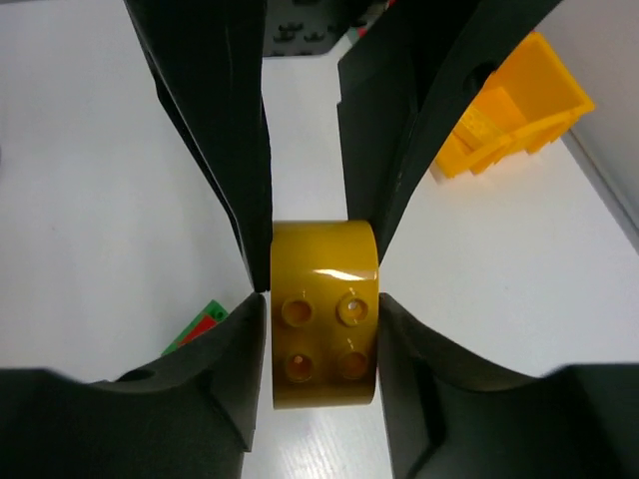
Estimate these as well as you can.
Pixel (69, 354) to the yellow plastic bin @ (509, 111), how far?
Around 56.7 cm
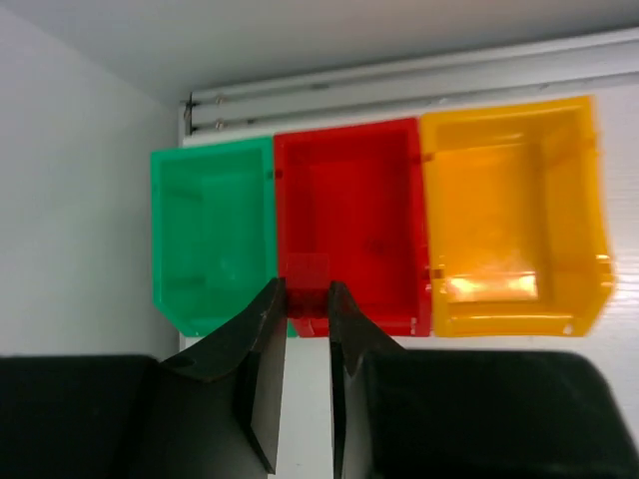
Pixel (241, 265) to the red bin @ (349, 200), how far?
Around 13.2 cm
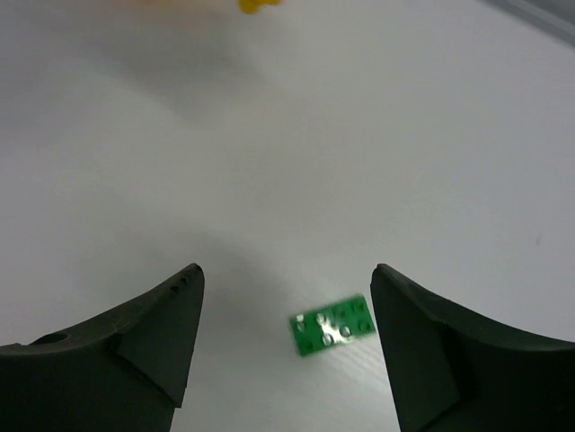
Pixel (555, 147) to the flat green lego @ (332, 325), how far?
Around 27.1 cm
